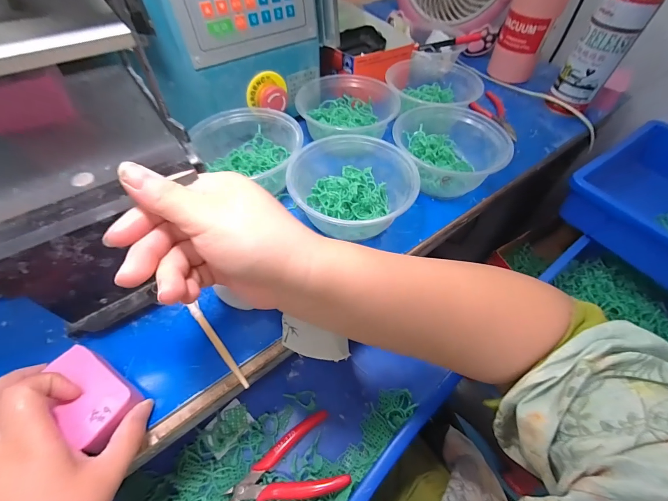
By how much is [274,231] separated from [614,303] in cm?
55.2

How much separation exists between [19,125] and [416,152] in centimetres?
35.8

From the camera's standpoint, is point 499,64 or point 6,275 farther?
point 499,64

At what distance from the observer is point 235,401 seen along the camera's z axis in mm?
364

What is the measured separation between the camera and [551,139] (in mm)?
461

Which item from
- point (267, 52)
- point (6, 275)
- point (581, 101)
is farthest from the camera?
point (581, 101)

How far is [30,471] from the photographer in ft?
0.581

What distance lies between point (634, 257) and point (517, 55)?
0.368 metres

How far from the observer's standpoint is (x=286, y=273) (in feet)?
0.535

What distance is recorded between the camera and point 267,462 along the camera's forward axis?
0.327m

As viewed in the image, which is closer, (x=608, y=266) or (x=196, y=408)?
(x=196, y=408)

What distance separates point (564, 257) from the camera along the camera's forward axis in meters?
0.480

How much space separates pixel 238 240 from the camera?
15.9 cm

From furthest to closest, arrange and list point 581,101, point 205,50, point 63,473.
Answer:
point 581,101
point 205,50
point 63,473

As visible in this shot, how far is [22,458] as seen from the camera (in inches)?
7.06

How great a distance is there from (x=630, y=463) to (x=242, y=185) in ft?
0.785

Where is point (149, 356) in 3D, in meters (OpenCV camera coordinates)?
(-0.163, 0.093, 0.272)

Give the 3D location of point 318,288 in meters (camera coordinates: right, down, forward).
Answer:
(-0.009, 0.021, 0.169)

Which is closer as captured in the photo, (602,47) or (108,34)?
(108,34)

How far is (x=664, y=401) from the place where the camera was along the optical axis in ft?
0.534

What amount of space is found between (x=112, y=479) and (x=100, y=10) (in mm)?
280

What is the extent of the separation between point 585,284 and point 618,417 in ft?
1.408

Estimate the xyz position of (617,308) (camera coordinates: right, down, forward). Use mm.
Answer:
(426, 87, 465)
